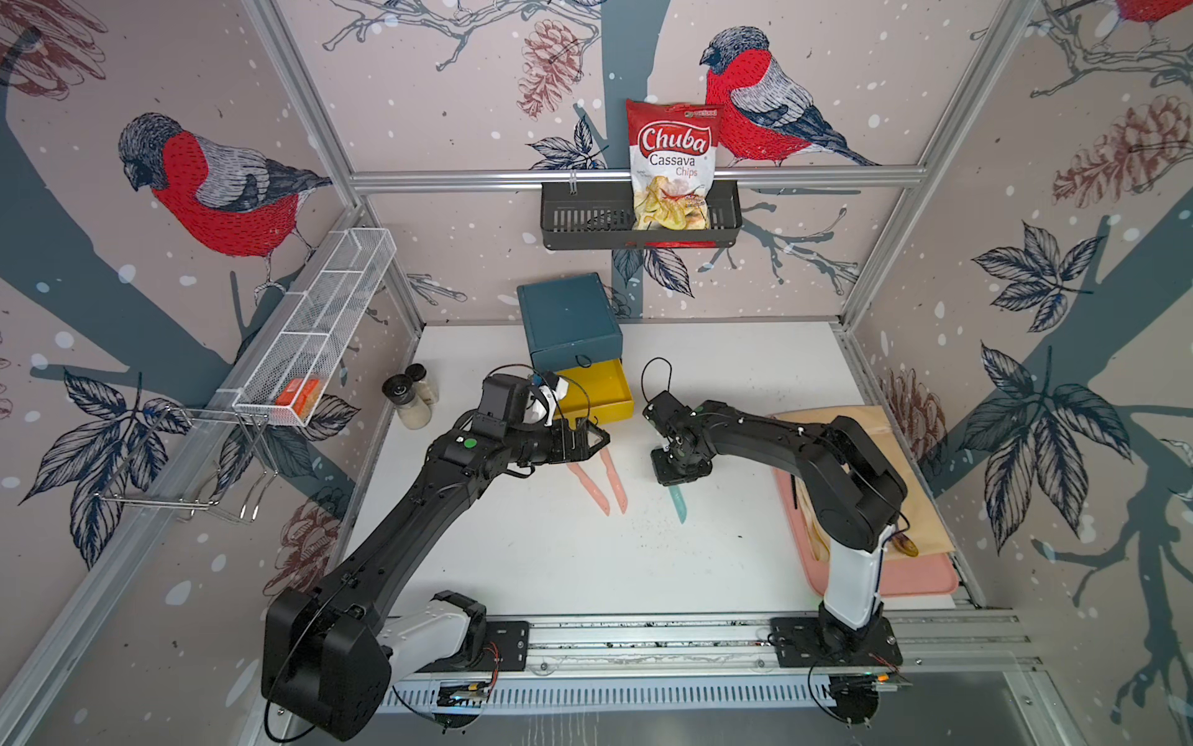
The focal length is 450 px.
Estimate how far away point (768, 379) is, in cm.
110.8
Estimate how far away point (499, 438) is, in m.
0.61
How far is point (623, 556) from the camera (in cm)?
84.5
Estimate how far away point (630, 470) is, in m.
0.96
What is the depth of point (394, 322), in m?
1.18
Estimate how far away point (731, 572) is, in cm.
82.4
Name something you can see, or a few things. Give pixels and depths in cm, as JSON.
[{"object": "black cap shaker bottle", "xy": [413, 413], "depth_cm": 98.5}]
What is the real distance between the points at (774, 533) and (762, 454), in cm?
36.5
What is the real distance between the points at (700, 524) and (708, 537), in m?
0.03
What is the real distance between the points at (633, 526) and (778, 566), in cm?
27.6
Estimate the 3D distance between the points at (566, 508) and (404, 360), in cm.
61.9
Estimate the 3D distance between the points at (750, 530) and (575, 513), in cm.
34.1
